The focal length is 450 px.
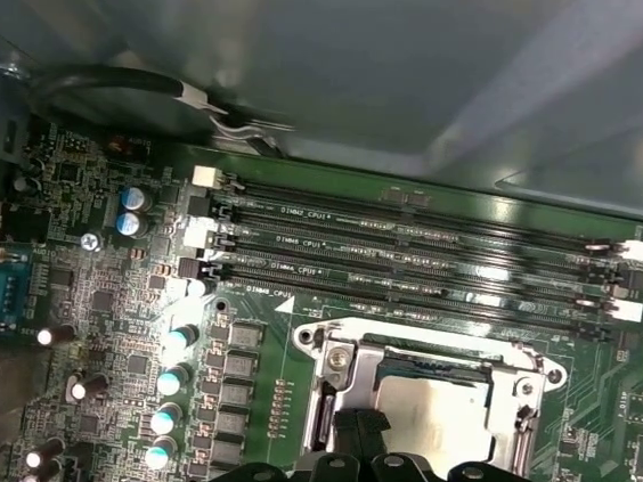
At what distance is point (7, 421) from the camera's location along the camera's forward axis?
15.3 centimetres

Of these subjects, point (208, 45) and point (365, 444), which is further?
point (365, 444)

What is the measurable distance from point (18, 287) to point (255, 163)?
0.312ft

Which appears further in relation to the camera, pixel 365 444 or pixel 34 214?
pixel 34 214

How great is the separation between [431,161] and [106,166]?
11.5cm

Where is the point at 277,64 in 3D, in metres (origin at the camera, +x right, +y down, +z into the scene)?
(-0.009, -0.038, 0.099)

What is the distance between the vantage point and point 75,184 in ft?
0.54

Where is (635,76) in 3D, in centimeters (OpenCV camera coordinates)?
(4.9, -2.5, 6.9)

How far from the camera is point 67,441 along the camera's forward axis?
0.16 metres

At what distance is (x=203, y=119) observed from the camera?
0.460ft

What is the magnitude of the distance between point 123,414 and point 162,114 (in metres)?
0.11

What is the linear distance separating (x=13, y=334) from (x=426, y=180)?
0.16m

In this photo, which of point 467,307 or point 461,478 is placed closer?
point 461,478

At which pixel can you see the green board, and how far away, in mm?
(115, 318), 163 mm

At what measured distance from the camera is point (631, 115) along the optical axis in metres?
0.08

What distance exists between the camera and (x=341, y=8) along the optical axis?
0.239 ft

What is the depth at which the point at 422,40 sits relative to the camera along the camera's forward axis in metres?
0.08

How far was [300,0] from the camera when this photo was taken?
7.2 cm
